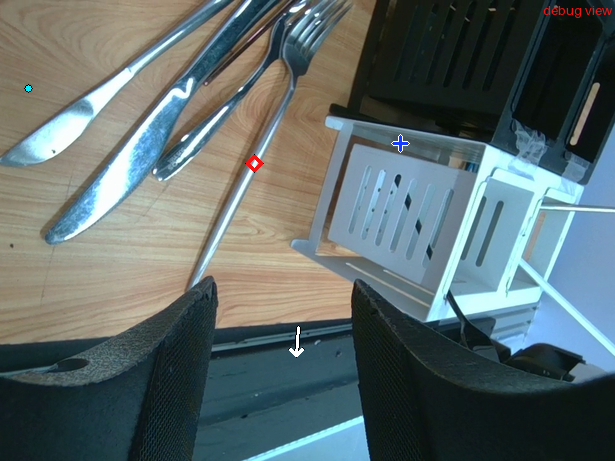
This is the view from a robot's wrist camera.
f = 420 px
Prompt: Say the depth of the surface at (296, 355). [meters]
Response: approx. 0.39 m

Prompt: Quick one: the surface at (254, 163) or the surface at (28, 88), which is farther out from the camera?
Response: the surface at (254, 163)

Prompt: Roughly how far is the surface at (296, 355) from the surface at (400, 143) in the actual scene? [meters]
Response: approx. 0.22 m

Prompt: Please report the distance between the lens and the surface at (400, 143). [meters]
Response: approx. 0.29 m

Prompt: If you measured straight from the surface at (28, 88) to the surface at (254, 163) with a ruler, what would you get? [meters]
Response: approx. 0.13 m

